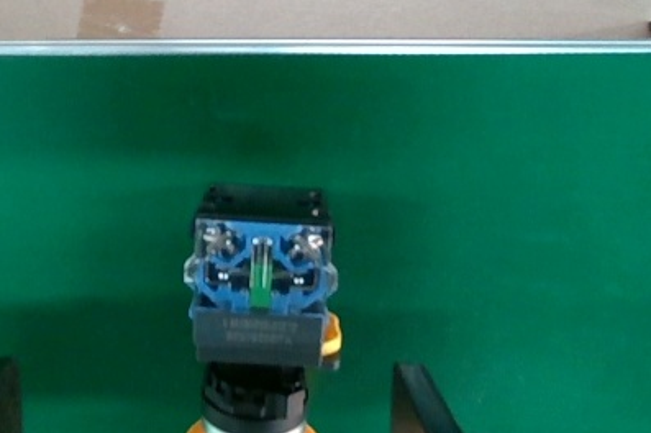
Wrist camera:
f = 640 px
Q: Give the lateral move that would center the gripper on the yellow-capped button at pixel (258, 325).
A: 12 mm right.
